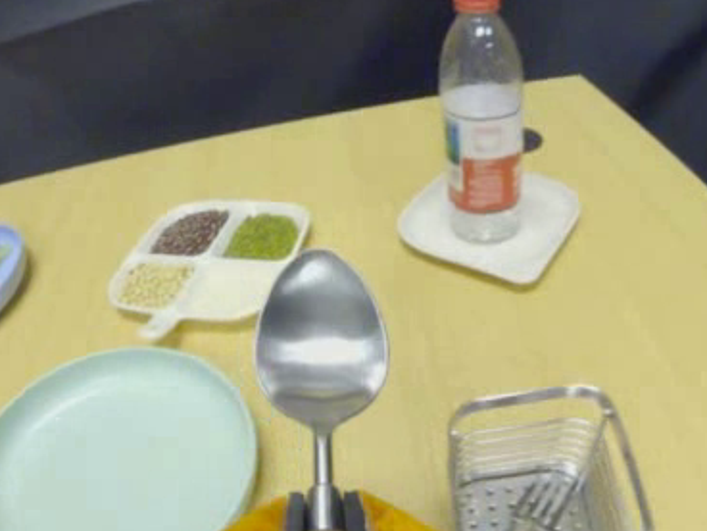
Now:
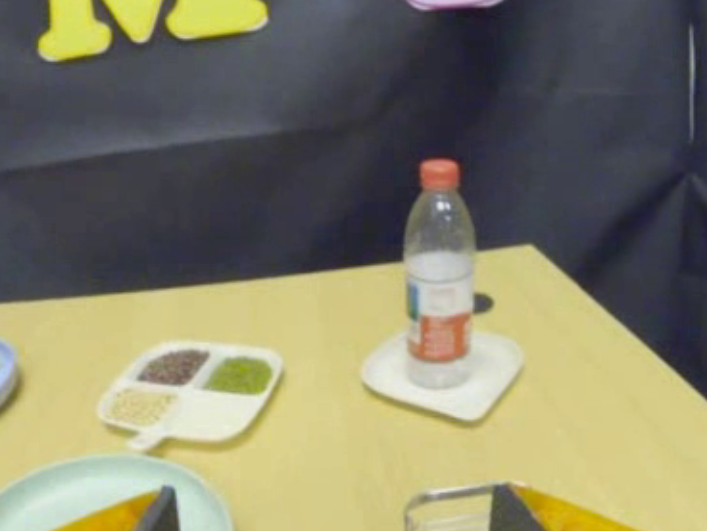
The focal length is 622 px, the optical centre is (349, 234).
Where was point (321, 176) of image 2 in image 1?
[345, 12]
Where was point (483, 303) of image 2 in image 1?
[532, 140]
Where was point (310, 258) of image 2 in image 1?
[339, 101]
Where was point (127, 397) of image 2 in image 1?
[141, 274]
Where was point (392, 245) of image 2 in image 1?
[427, 76]
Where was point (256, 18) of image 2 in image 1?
out of view
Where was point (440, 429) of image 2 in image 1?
[489, 294]
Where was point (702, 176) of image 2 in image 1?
out of view
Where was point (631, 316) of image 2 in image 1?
[685, 161]
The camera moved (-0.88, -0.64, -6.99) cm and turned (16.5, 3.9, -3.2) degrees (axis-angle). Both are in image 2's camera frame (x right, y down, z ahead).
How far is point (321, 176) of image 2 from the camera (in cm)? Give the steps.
Match in image 1: (345, 12)
Lens distortion: too large to triangulate
Estimated depth ~ 96.4 cm
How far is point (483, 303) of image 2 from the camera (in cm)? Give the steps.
Match in image 1: (532, 140)
Lens distortion: too large to triangulate
Estimated depth ~ 72.0 cm
